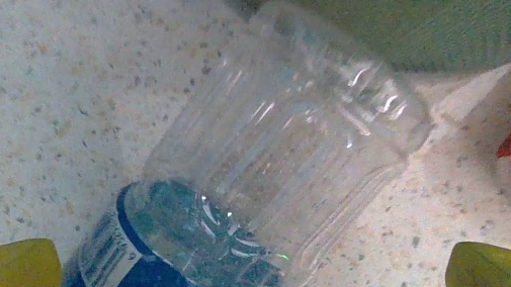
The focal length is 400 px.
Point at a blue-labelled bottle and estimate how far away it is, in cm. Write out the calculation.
Position in the image: (344, 128)
Opposite edges: (150, 156), (307, 279)
Span in the image = sqrt((307 - 150)**2 + (279 - 156)**2) = 199 px
Actual span ~ 8.1 cm
Distance from the camera = focal length * actual span / span in the image = 400 * 8.1 / 199 = 16.3 cm
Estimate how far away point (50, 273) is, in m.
0.090
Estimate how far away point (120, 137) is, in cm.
16.7
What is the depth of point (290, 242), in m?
0.160
